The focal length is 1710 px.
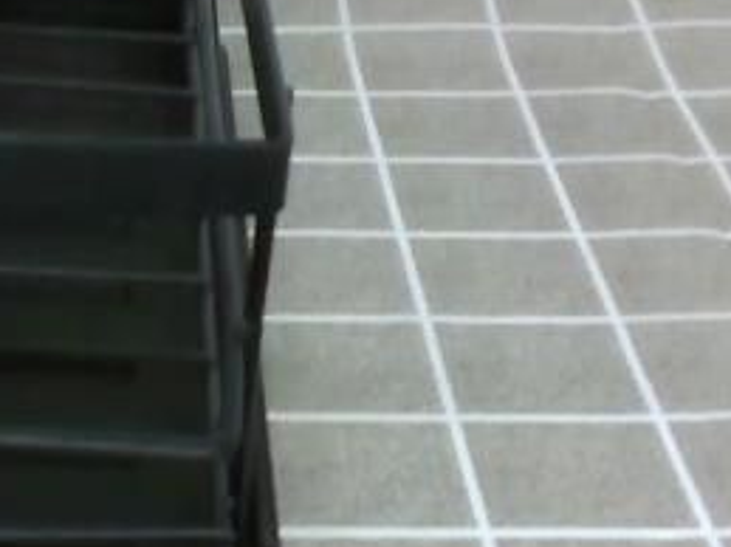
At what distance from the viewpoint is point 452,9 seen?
0.469m

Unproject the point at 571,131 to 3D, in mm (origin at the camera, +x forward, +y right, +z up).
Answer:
(422, 48, 34)

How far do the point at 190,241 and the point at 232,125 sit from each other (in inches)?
2.16

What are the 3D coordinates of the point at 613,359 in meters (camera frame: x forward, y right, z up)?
(0.349, 0.049, -0.017)

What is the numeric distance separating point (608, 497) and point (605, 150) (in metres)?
0.124

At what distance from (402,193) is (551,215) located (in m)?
0.033

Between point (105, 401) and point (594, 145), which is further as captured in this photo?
point (594, 145)

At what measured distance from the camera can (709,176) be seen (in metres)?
0.412

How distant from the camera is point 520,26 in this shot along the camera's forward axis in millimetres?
464

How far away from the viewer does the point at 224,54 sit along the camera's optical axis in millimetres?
438

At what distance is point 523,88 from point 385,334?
11.2 centimetres

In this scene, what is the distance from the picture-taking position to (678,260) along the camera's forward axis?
382 mm

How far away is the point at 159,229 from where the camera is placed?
1.145 feet

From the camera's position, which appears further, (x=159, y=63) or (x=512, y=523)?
(x=159, y=63)

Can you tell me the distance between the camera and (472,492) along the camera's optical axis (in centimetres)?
31.1

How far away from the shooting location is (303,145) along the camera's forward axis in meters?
0.405

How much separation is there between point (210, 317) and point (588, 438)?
7.5 centimetres

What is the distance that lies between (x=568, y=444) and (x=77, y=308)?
97 mm

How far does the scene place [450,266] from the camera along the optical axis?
37.0 cm

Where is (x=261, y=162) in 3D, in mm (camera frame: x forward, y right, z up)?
(200, -12, 13)

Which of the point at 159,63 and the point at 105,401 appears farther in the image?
the point at 159,63
